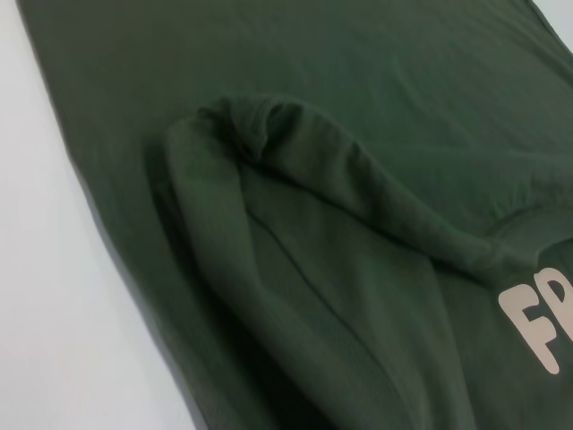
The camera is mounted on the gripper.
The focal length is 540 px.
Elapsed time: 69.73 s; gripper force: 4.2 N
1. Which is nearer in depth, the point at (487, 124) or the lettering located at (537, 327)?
The lettering located at (537, 327)
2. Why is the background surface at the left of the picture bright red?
It is white, not red.
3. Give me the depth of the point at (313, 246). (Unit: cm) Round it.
25 cm
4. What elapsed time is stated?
The stated elapsed time is 69.73 s.
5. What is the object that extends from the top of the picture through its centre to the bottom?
It is a dark green garment that appears to be a shirt.
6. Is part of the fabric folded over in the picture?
Yes, part of the fabric is folded over.
